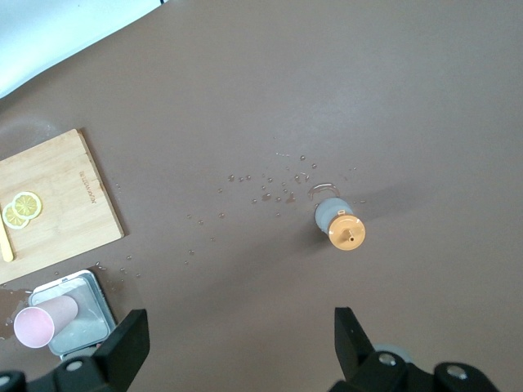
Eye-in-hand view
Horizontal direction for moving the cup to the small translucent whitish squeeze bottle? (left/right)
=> right
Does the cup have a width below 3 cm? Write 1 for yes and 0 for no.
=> 0
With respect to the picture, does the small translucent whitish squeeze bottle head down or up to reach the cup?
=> down
